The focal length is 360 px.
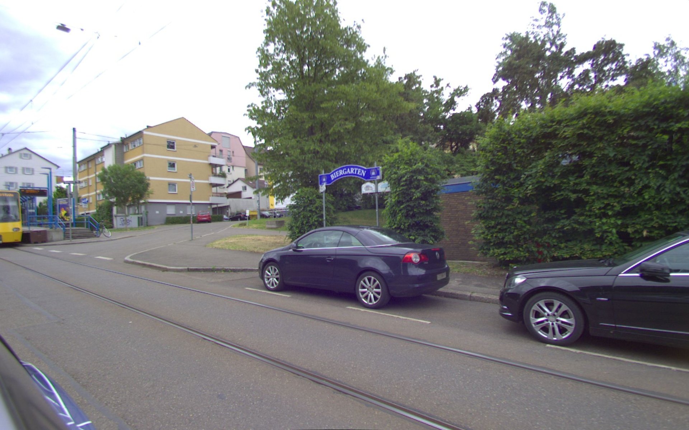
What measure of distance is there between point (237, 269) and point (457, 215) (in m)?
7.35

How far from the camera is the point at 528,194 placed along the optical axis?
8074 mm

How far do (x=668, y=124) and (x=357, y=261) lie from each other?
6.10 meters

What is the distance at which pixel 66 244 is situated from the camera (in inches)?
875

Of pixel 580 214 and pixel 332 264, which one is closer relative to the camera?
pixel 332 264

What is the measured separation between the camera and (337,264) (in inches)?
255

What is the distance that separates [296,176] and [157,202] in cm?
3491

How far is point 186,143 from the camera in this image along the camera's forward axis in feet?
159

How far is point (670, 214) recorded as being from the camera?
6603mm

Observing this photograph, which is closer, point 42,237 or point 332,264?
point 332,264

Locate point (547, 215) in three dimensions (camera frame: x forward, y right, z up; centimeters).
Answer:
(799, 464, -3)

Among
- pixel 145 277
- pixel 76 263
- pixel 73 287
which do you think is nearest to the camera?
pixel 73 287

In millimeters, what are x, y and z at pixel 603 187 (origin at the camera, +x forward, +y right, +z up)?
(7181, 5302, 509)

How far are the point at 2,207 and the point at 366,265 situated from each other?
84.2 ft

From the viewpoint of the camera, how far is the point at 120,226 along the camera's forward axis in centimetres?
3820

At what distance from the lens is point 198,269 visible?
35.3 ft

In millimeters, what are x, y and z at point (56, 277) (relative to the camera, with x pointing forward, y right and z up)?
(10101, -7984, -1737)

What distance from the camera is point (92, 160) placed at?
5696cm

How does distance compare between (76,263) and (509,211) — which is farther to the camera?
(76,263)

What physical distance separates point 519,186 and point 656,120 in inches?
105

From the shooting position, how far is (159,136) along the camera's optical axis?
46.0 metres

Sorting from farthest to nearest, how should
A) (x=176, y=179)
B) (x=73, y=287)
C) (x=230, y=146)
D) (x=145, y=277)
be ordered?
(x=230, y=146) > (x=176, y=179) > (x=145, y=277) > (x=73, y=287)

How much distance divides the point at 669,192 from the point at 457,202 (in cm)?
587
